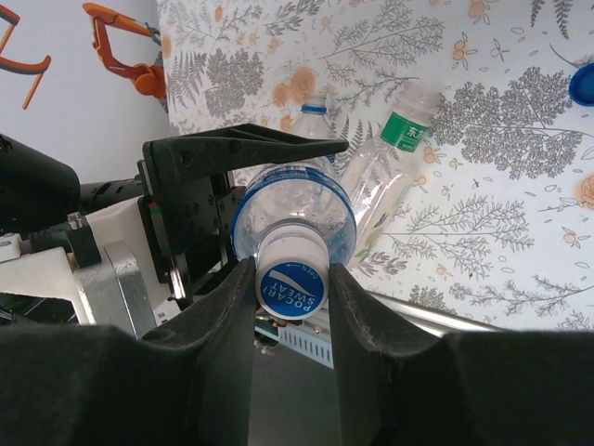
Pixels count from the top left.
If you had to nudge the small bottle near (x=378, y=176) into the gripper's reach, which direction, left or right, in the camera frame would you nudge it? Left.
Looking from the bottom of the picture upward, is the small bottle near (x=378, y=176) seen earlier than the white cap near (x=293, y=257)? No.
